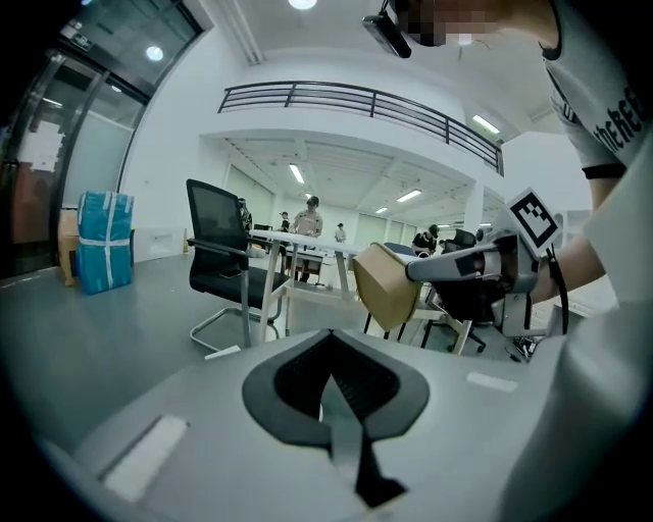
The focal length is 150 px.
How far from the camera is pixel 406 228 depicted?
5331 mm

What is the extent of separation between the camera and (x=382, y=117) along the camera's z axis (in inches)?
80.33

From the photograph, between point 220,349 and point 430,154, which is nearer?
point 220,349

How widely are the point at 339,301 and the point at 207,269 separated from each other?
767 millimetres

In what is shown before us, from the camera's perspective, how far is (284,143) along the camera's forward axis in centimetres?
270.6

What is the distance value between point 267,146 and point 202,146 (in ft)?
4.530

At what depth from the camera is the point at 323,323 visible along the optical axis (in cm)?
132.0

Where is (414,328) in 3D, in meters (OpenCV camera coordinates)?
(0.917, 0.770, 1.442)

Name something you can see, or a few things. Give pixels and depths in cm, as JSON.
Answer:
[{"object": "container", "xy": [387, 289], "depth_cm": 18.6}, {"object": "black office chair", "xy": [225, 266], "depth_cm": 91.2}]

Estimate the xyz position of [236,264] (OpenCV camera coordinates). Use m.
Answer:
(-0.680, 0.055, 1.032)

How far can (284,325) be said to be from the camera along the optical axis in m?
1.175

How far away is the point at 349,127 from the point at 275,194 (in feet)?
13.588

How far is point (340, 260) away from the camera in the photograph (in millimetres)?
795

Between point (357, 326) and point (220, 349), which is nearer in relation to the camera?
point (220, 349)

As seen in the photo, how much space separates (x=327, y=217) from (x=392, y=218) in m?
2.358

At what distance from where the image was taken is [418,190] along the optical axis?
10.464 ft

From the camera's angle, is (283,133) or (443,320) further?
(283,133)

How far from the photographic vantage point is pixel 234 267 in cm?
97.1
